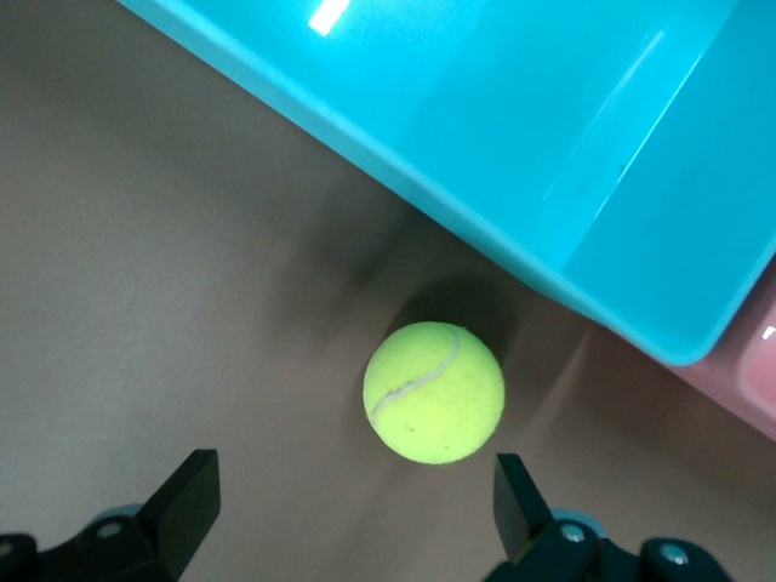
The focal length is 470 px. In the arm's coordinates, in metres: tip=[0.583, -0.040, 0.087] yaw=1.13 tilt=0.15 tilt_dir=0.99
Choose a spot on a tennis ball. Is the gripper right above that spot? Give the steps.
Tennis ball: at (432, 378)
Going straight down, the gripper lands at: (343, 379)
Offset right in the image ≈ 0.036 m
Offset up in the image ≈ 0.016 m
Image right, in the arm's axes = (cos(yaw), sin(yaw)) = (cos(1.13), sin(1.13)) = (0.427, 0.904)
Image up, in the arm's axes = (-sin(yaw), cos(yaw)) = (-0.904, 0.427)
Move = offset right × image right + offset up × image up = 0.036 × (0.427, 0.904) + 0.016 × (-0.904, 0.427) = (0.001, 0.039) m
New position = tip + move = (0.583, -0.040) + (0.001, 0.039) = (0.584, -0.001) m
Distance to move = √(0.001² + 0.039²) = 0.039 m
Lined up (within 0.02 m)? 0.039 ≥ 0.02, so no
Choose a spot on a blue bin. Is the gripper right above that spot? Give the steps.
Blue bin: at (591, 138)
Going straight down, the gripper lands at: (343, 379)
Offset right in the image ≈ 0.142 m
Offset up in the image ≈ 0.130 m
Image right, in the arm's axes = (cos(yaw), sin(yaw)) = (cos(1.13), sin(1.13)) = (0.427, 0.904)
Image up, in the arm's axes = (-sin(yaw), cos(yaw)) = (-0.904, 0.427)
Move = offset right × image right + offset up × image up = 0.142 × (0.427, 0.904) + 0.130 × (-0.904, 0.427) = (-0.057, 0.184) m
New position = tip + move = (0.583, -0.040) + (-0.057, 0.184) = (0.526, 0.144) m
Distance to move = √((-0.057)² + 0.184²) = 0.193 m
Lined up (within 0.02 m)? 0.193 ≥ 0.02, so no
